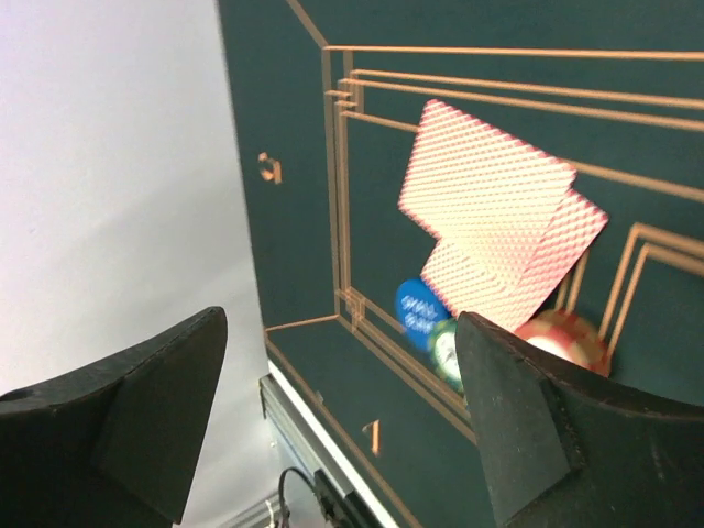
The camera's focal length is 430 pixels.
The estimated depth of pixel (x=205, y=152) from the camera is 51.6 cm.
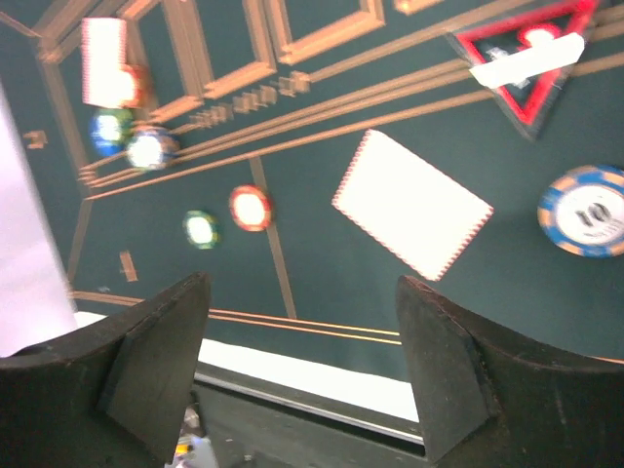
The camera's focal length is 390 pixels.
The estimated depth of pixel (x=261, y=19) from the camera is 27.8 cm.
